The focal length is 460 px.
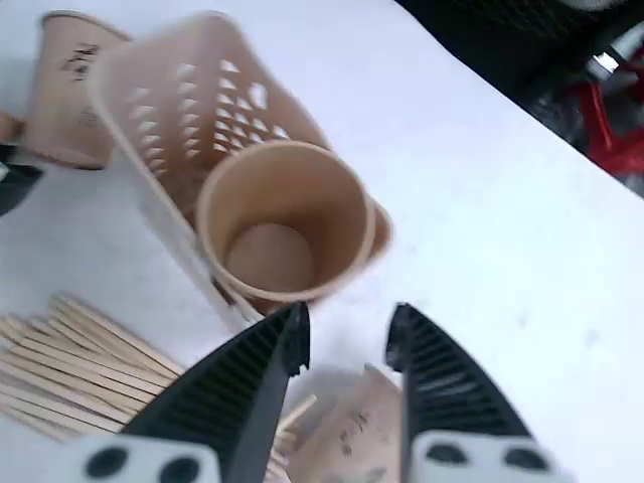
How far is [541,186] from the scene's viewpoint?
0.435m

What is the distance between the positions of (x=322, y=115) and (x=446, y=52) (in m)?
0.147

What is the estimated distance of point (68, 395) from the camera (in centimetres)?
30.6

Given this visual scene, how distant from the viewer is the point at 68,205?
341 mm

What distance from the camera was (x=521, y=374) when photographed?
38.7 cm

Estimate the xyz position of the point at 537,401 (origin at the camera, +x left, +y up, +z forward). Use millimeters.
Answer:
(-186, -140, 385)

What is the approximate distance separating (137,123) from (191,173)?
0.285 ft

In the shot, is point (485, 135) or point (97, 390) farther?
point (485, 135)

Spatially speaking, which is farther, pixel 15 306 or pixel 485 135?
pixel 485 135

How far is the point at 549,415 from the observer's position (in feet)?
1.264

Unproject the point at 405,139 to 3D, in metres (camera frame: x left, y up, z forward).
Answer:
(-0.080, 0.087, 0.414)

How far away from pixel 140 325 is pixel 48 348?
0.059 meters

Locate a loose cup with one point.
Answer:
(352, 433)

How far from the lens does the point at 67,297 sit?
0.323m

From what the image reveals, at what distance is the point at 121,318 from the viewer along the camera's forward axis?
32.7cm

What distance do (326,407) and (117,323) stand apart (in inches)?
6.46

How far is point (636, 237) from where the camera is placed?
0.446 m
